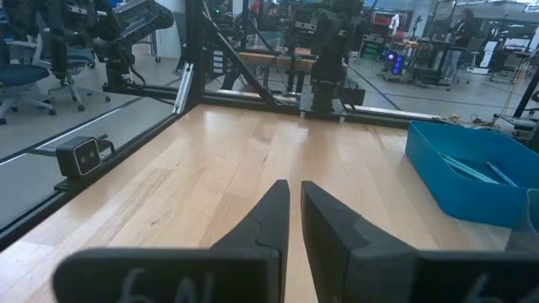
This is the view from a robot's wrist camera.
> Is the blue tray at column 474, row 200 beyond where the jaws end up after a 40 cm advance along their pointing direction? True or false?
False.
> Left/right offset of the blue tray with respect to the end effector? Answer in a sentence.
The lateral move that lines the hand up with the blue tray is 27.0 cm right.
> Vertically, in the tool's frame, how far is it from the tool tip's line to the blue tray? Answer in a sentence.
The TCP, moving up or down in the tool frame to center on the blue tray, needs to go 14.0 cm down.
